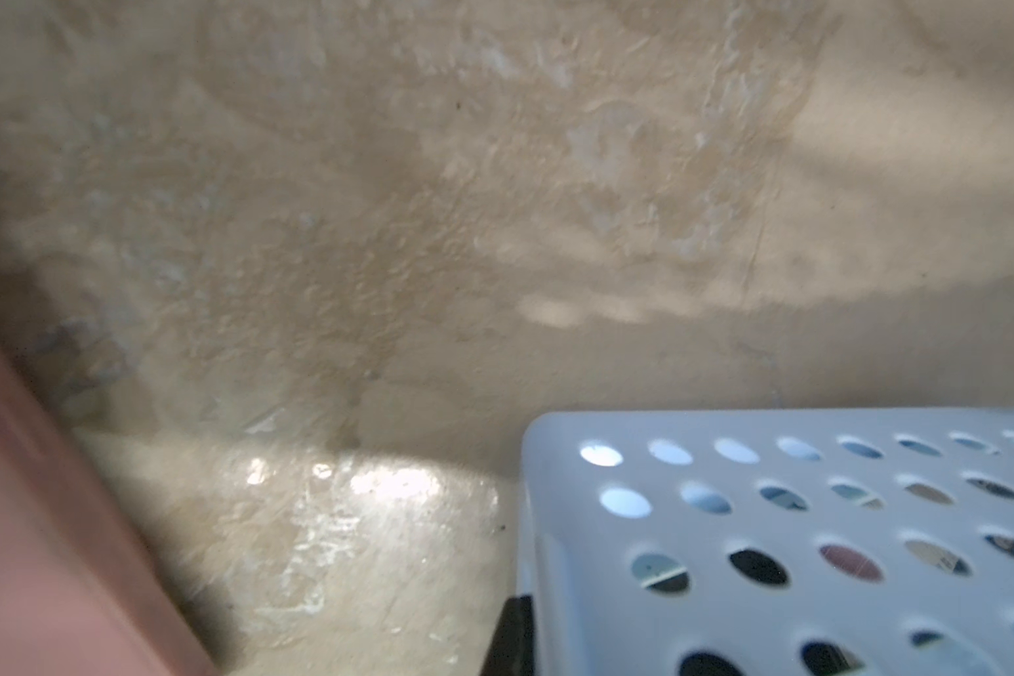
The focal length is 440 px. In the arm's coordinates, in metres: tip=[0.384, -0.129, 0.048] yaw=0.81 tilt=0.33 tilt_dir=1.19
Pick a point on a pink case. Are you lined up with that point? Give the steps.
Pink case: pixel (74, 674)
Spot straight below the gripper: (512, 532)
Gap right in the image ≈ -0.090 m
Gap up in the image ≈ 0.000 m
Image right, in the arm's axes = (cos(yaw), sin(yaw)) = (cos(0.81), sin(0.81)) = (0.689, 0.724)
Image up, in the arm's axes = (-sin(yaw), cos(yaw)) = (-0.724, 0.689)
Move = gap right × image right + gap up × image up = -0.090 × (0.689, 0.724) + 0.000 × (-0.724, 0.689) = (-0.062, -0.065) m
New position = tip + move = (0.384, -0.129) + (-0.062, -0.065) = (0.322, -0.194) m
Distance to move = √((-0.062)² + (-0.065)²) = 0.090 m
Lined up (within 0.02 m)? 0.090 ≥ 0.02, so no
